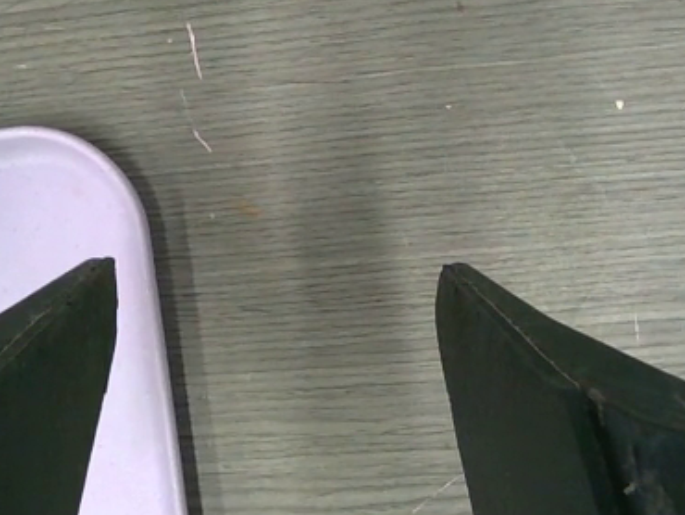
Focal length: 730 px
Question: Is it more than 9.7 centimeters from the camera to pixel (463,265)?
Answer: Yes.

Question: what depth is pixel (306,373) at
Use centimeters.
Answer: 22 centimeters.

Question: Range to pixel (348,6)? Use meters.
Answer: 0.20 meters.

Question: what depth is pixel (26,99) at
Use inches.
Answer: 8 inches.

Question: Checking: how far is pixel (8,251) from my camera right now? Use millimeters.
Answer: 211 millimeters.

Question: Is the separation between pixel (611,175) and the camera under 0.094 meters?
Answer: No.

